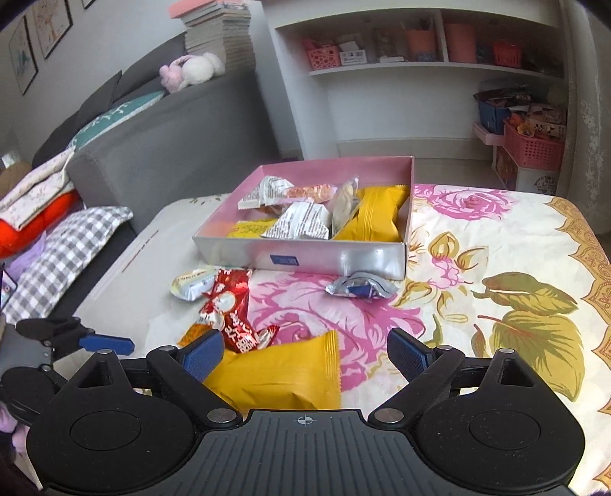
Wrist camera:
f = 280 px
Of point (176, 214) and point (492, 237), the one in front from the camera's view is point (492, 237).
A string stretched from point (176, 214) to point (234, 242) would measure twenty-six centimetres.
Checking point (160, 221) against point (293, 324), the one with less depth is point (293, 324).
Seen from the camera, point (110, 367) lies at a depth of seven centimetres.
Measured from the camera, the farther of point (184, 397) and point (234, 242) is point (234, 242).
